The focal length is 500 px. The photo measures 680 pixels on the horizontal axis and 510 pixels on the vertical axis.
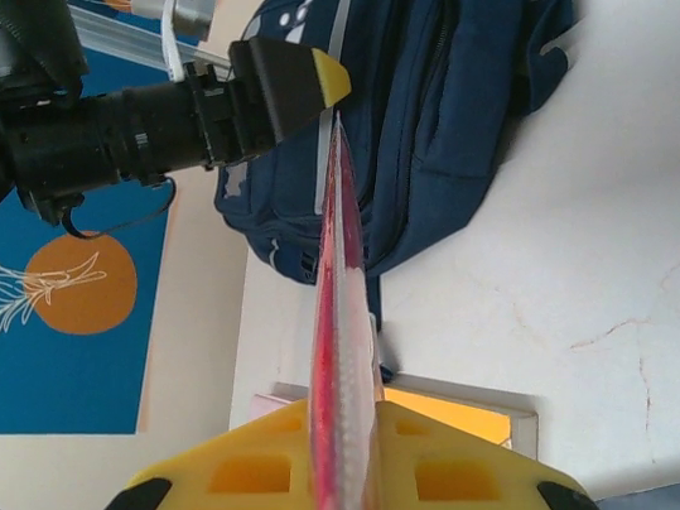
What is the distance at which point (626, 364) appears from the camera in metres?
0.219

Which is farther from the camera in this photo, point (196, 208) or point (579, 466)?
point (196, 208)

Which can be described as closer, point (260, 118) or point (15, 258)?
point (260, 118)

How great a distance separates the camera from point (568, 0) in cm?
27.4

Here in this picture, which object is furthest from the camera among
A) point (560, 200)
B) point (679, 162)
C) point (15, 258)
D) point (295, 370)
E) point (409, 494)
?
point (15, 258)

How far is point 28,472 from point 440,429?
2.698 feet

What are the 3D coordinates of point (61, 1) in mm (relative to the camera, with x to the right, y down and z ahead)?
(-153, -139, 269)

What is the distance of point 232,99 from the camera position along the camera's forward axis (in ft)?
0.945

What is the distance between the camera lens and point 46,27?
0.860 ft

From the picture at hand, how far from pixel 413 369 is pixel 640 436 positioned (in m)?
0.171

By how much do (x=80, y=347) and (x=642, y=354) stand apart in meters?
0.763

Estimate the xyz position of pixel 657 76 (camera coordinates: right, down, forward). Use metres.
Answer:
(0.149, -0.084, 0.226)

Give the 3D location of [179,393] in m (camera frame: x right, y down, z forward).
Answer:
(-0.259, 0.223, 0.807)

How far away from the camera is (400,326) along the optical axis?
1.270ft

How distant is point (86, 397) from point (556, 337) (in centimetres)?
72.0

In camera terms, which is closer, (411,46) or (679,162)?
(679,162)

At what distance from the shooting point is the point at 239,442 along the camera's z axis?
75 millimetres

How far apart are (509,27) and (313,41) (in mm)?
144

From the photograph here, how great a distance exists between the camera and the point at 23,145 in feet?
0.909

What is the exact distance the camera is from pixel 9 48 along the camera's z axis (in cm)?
25.6

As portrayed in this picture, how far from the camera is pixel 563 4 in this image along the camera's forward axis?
27.6 cm

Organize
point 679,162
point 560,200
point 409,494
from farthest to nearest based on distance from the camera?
1. point 560,200
2. point 679,162
3. point 409,494

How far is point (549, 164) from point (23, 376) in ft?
2.495
